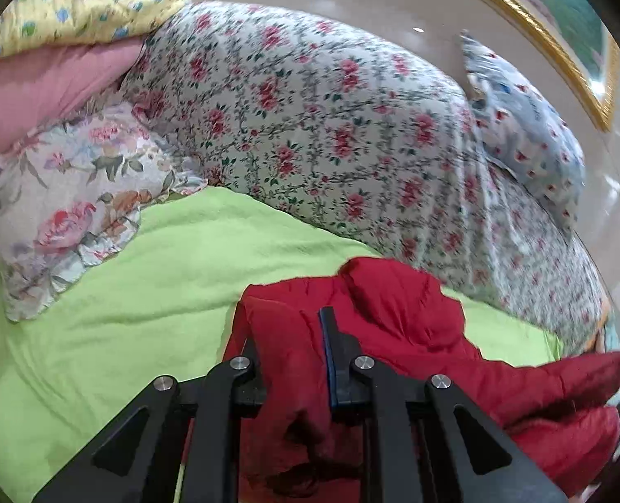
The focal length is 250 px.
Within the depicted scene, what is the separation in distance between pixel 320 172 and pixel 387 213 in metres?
0.145

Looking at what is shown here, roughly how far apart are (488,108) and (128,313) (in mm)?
683

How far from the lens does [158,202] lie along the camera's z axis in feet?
1.158

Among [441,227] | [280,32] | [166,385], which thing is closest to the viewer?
[166,385]

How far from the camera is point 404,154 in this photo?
380 mm

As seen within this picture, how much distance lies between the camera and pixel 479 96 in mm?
349

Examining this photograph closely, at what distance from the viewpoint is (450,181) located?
39.2 cm

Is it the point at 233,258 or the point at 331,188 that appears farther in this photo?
the point at 331,188

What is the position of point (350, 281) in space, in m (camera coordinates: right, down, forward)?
(0.058, 0.043, 0.356)

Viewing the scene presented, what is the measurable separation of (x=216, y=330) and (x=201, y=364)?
0.167 feet

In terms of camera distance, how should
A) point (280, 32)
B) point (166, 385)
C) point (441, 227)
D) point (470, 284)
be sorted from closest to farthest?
point (166, 385), point (280, 32), point (441, 227), point (470, 284)

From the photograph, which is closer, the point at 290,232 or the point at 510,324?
the point at 290,232

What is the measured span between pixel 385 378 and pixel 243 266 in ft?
1.017

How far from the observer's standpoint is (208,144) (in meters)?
0.405

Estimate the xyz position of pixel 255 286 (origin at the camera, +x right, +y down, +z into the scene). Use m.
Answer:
(-0.073, 0.047, 0.331)

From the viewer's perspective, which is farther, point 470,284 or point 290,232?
point 470,284

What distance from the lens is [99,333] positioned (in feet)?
0.672

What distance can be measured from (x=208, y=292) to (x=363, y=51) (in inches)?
17.31

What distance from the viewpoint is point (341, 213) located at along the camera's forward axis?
18.05 inches

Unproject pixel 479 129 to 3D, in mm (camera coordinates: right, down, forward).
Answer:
(334, -235, 367)

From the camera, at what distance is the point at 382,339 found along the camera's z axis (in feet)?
1.059

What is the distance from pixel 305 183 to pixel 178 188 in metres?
0.225

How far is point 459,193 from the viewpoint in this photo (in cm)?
40.0
